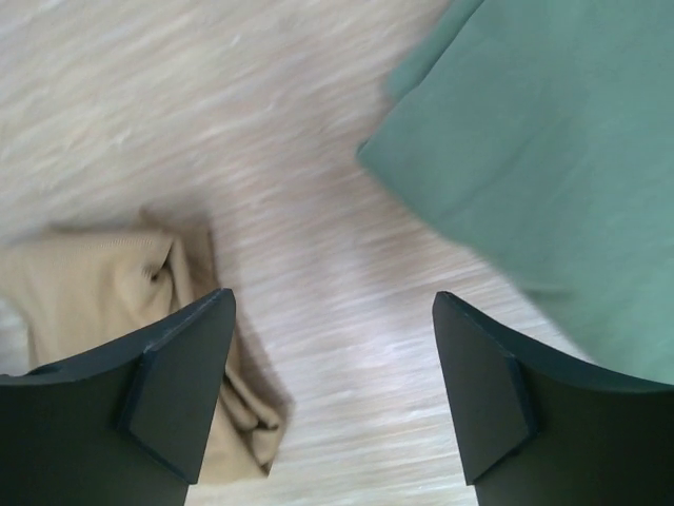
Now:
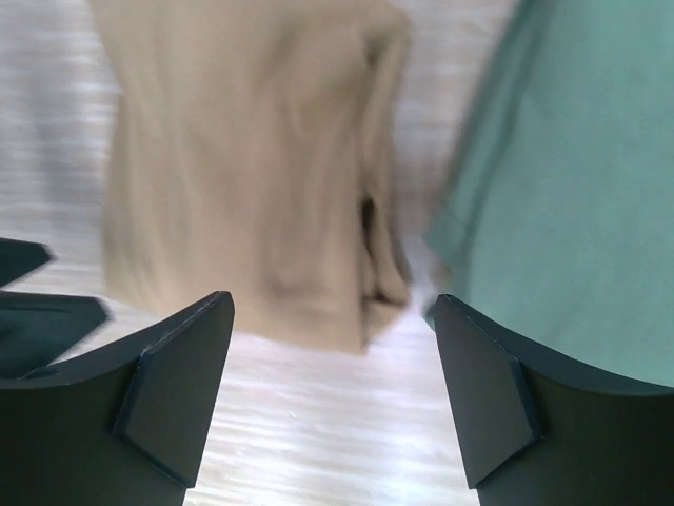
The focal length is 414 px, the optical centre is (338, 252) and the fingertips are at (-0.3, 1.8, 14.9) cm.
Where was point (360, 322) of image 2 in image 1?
[248, 452]
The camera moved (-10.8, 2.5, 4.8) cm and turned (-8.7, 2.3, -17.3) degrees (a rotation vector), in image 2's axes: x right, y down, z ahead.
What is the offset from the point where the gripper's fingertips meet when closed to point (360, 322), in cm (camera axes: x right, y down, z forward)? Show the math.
In image 1: (248, 452)
Lens distortion: small
With the camera's turn undone = (248, 452) rotated by (8.7, -2.3, 17.3) degrees = (192, 346)
Parallax in x = 192 - 360 = -168 px
Pixels from centre = 192 - 338 = -146 px
Depth = (focal length * move right - pixels from centre * move ahead) / parallax = (414 * (-10.8) - (-146) * 4.8) / (-168) = (-4471.2 - (-700.8)) / (-168) = -3770.4 / (-168) = 22.4 cm
Right of the camera = (x - centre x) * depth / focal length = (360 - 338) * 22.4 / 414 = 1.2 cm
Down from the camera = (y - centre y) * depth / focal length = (322 - 252) * 22.4 / 414 = 3.8 cm
Offset = (right, down, depth) - fingertips = (1.2, 3.8, 22.4) - (-0.3, 1.8, 14.9) = (1.5, 2.0, 7.5) cm
Would closing now pinch that exact spot? no
